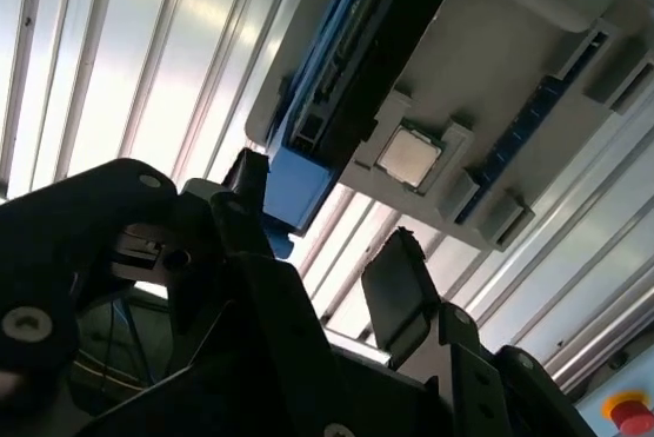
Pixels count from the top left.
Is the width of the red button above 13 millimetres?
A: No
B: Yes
B

